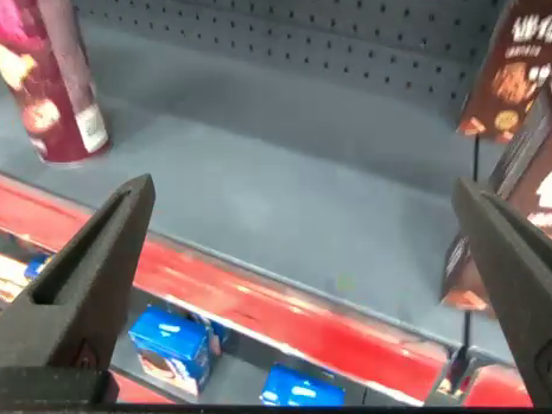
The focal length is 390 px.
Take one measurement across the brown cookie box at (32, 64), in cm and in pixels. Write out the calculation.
Physical size: about 6.3 cm
Edge pixels: (5, 80), (81, 38)
Size in the image = sqrt((81 - 5)^2 + (80 - 38)^2) = 87 px
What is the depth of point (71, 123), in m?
0.31
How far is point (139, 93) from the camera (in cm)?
42.6
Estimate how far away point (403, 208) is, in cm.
32.5
